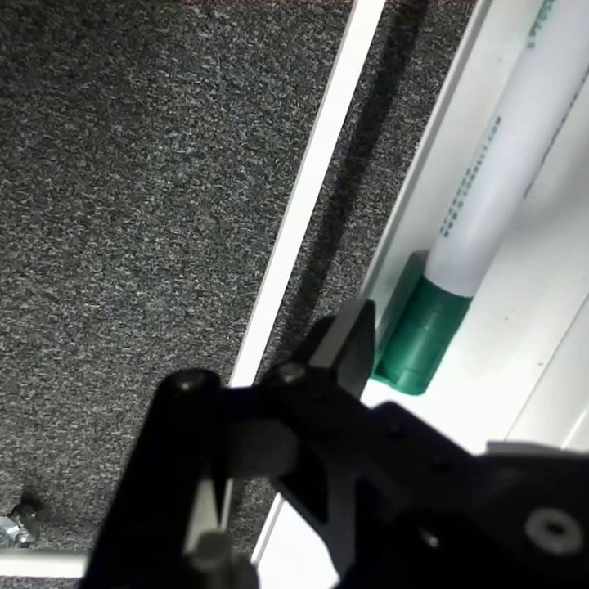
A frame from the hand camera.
3 cm: is the green cap located at 425,331 wider than that? Write 1 for yes and 0 for no. Answer: 0
